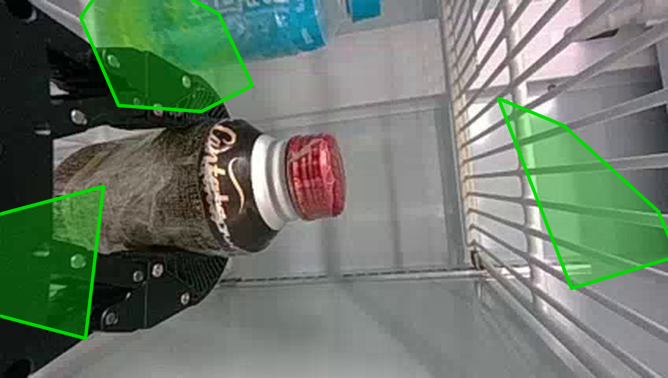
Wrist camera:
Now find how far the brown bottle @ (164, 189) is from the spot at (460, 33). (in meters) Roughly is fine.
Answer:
about 0.30 m
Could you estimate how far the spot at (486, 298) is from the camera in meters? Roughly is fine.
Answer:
about 0.28 m
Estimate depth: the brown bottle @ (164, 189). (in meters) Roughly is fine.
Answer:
about 0.14 m
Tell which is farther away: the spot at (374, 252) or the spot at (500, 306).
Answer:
the spot at (374, 252)
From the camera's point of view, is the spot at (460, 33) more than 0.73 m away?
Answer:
no
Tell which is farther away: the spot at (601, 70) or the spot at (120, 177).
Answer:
the spot at (120, 177)
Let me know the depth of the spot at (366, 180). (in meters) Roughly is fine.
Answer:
about 0.40 m
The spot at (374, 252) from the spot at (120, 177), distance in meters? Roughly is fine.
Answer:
about 0.30 m
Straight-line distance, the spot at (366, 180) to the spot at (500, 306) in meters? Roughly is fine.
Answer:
about 0.20 m
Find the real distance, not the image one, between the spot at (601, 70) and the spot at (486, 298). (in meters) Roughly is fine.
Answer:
about 0.21 m
